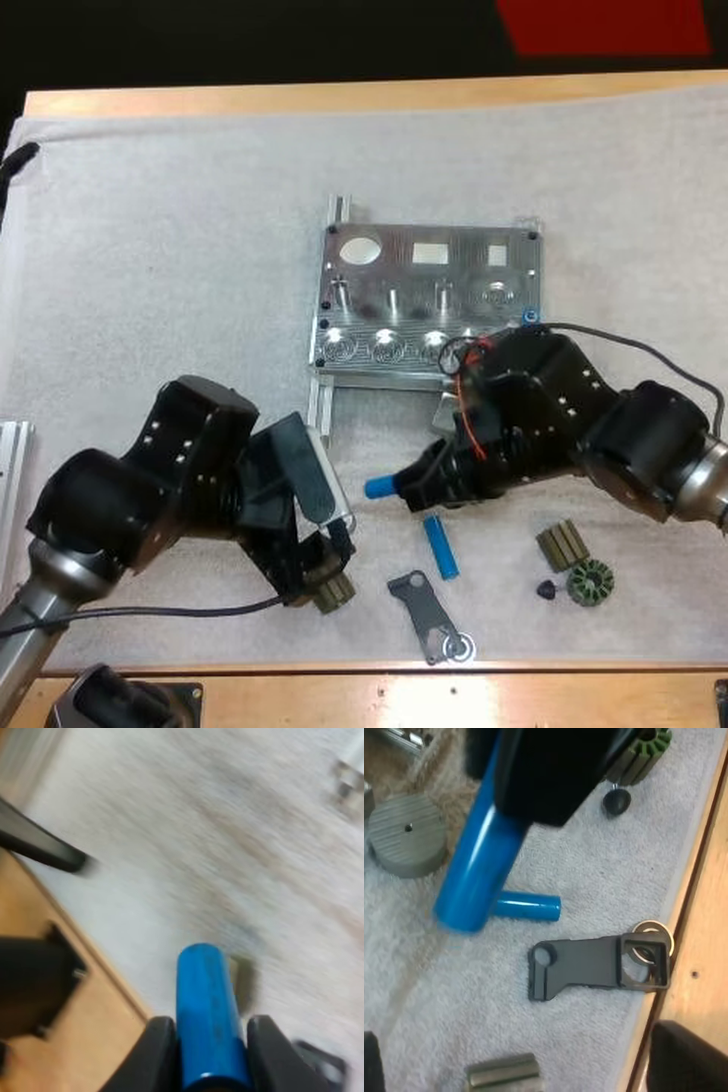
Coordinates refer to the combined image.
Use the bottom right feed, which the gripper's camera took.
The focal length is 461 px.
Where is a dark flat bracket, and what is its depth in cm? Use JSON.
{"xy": [597, 964], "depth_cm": 30.5}
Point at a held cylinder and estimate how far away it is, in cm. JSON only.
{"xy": [479, 857], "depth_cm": 13.4}
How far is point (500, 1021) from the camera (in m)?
0.301
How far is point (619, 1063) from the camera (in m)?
0.305
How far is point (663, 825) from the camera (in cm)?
35.3
